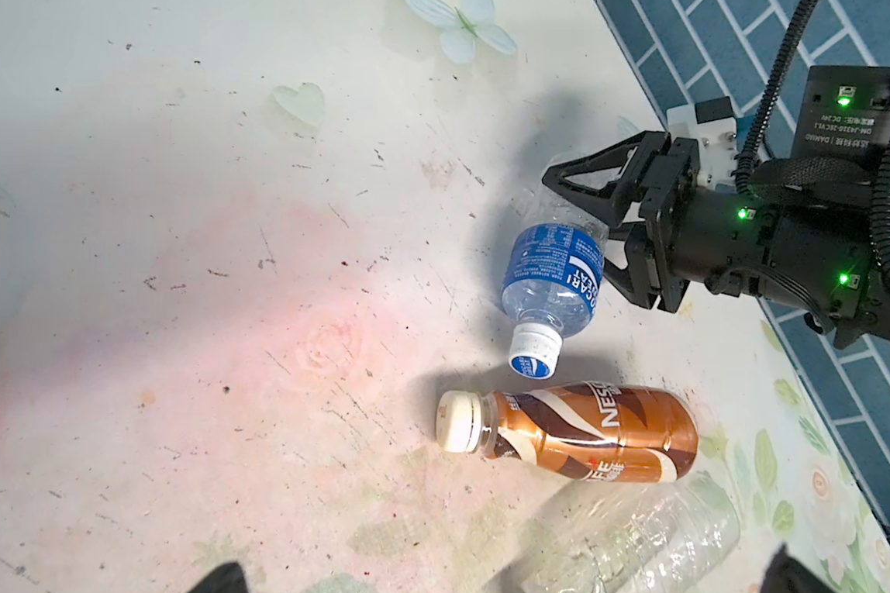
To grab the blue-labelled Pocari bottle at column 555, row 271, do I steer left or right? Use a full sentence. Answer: To reach the blue-labelled Pocari bottle at column 555, row 271, the hand has to go right.
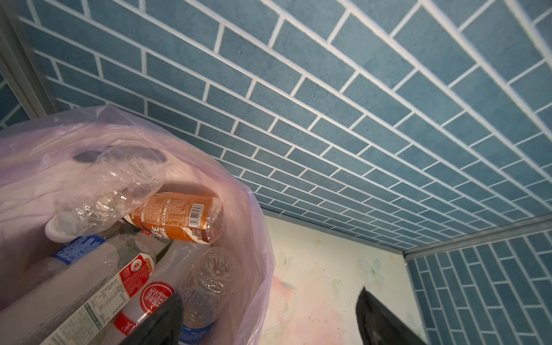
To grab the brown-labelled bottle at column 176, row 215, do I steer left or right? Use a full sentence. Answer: To reach the brown-labelled bottle at column 176, row 215, the hand has to go left.
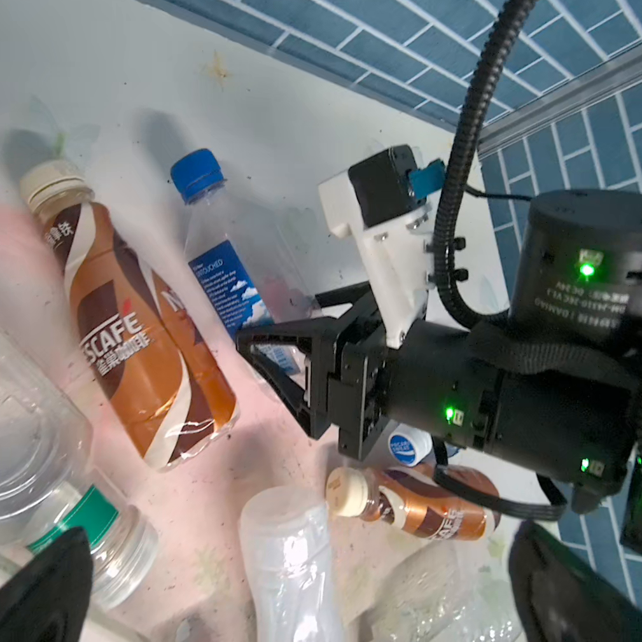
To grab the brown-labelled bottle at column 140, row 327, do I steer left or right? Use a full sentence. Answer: To reach the brown-labelled bottle at column 140, row 327, the hand has to go left.
